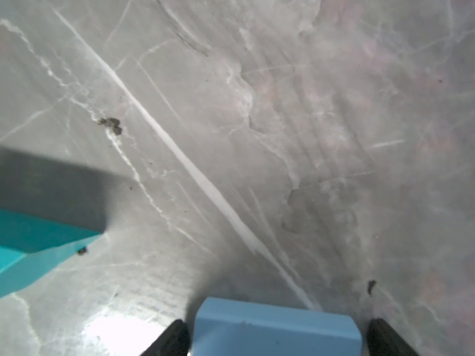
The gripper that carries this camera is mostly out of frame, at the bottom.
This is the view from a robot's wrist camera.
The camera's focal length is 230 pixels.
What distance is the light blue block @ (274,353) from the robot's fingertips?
1.7 cm
